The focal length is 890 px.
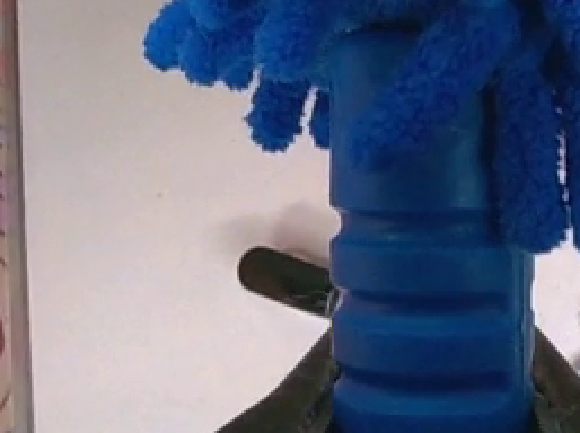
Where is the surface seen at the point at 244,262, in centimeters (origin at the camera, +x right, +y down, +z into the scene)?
(-2.4, 2.7, 52.2)

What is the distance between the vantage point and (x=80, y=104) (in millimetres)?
674

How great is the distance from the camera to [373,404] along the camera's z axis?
0.104 m

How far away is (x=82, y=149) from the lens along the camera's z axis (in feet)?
2.184

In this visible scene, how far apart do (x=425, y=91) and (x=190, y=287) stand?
1.704 ft

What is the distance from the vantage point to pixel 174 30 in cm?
11.9

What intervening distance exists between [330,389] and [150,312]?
51.3 cm

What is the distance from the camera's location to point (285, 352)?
0.565 m

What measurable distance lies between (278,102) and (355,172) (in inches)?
0.85

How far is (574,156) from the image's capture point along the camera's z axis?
0.098 meters

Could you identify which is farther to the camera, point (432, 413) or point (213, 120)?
point (213, 120)

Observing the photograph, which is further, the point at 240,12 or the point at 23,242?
the point at 23,242

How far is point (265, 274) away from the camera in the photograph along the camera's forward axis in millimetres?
516

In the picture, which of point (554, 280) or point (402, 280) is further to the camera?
point (554, 280)

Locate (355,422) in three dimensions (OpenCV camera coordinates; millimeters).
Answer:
(8, 24, 105)

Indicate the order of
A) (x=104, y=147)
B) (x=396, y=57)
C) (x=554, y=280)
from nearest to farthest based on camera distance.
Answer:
(x=396, y=57), (x=554, y=280), (x=104, y=147)

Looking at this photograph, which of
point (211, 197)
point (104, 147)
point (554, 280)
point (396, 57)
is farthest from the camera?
point (104, 147)

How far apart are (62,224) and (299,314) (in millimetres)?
198

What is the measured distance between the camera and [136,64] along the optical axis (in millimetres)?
660

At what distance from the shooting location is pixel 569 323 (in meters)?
0.490

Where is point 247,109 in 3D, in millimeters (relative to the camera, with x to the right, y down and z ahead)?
(-27, -72, 612)
